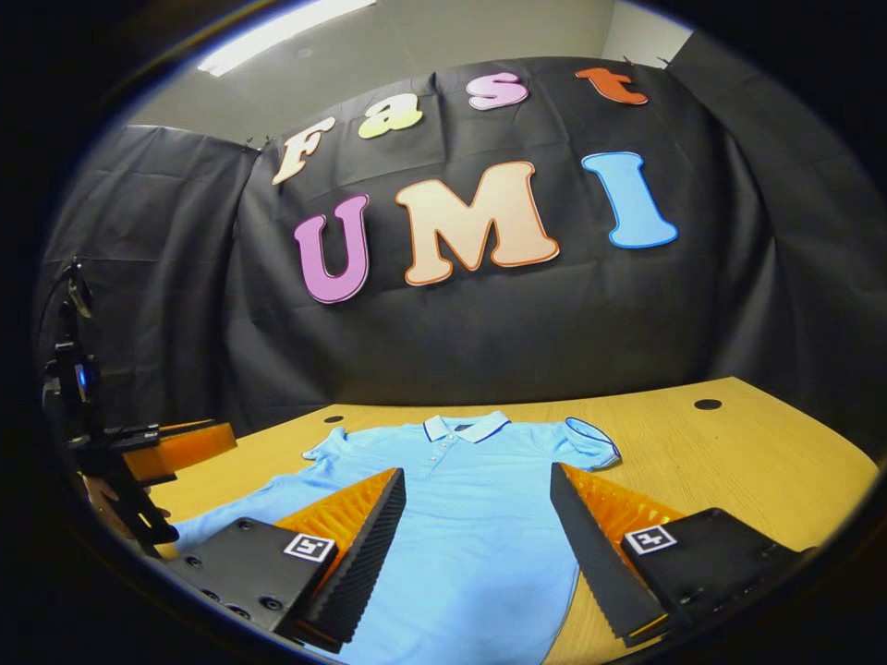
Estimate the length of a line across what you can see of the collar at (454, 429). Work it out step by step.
Real span: about 15.6 cm
Edges: (424, 432), (504, 425)
Span in pixels = sqrt((504 - 424)^2 + (432 - 425)^2) = 80 px
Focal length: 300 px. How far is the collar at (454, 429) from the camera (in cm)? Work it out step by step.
Distance = focal length * real span / span in pixels = 300 * 15.6 / 80 = 58.5 cm
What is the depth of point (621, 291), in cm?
59.3
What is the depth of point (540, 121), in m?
0.588
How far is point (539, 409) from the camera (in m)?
0.625
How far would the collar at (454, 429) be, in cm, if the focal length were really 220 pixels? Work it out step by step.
Distance = focal length * real span / span in pixels = 220 * 15.6 / 80 = 42.9 cm
